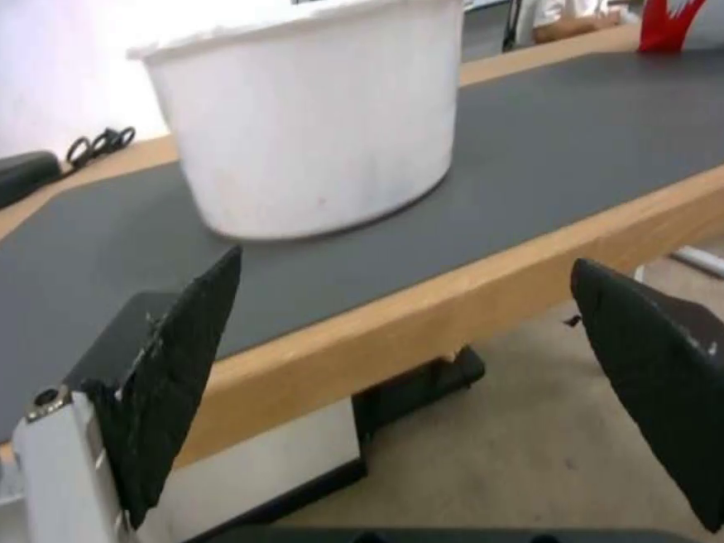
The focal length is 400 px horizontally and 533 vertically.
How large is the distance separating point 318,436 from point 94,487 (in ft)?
3.417

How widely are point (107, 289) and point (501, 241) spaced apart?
0.776ft

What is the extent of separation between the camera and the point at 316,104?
21.7 cm

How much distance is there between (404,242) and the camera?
9.34 inches

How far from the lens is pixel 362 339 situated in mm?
190

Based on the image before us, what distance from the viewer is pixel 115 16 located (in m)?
0.665

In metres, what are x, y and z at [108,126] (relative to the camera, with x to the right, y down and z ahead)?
(-0.444, -0.191, 0.706)

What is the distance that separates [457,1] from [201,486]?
1.023 m

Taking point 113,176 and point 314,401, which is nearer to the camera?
point 314,401

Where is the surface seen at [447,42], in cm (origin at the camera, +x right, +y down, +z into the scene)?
(5.3, -10.7, 24.8)

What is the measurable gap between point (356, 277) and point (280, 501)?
989 millimetres

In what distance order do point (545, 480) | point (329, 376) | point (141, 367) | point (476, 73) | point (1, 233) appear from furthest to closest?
point (545, 480)
point (476, 73)
point (1, 233)
point (329, 376)
point (141, 367)

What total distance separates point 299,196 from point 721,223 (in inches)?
10.64

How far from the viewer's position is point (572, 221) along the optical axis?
8.94 inches

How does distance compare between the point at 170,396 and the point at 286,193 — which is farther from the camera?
the point at 286,193

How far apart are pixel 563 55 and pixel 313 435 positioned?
857mm

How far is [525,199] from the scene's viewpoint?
25.6cm

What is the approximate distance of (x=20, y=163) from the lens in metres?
0.532

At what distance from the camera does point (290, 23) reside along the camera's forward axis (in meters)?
0.189

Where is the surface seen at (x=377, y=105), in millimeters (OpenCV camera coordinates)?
(9, -73, 233)

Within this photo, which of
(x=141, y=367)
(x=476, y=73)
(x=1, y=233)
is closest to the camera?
(x=141, y=367)

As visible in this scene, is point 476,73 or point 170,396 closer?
point 170,396

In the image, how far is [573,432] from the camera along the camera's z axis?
43.46 inches
